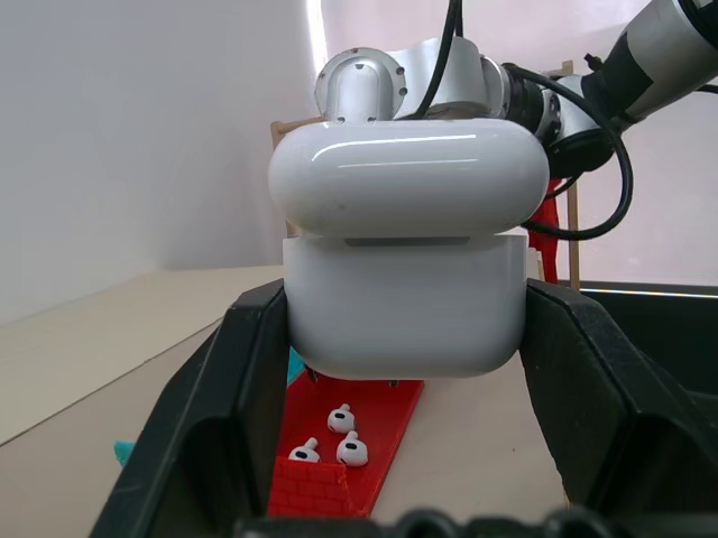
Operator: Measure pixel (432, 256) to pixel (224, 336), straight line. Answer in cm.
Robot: 4.0 centimetres.
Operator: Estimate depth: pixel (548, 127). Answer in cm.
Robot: 32.3 centimetres.
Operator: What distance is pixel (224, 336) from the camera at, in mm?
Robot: 71 millimetres.
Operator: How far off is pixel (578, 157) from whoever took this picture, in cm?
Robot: 33.5 centimetres.
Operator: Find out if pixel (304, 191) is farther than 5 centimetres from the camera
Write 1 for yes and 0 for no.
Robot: 1
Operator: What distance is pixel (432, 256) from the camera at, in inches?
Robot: 3.3 inches.
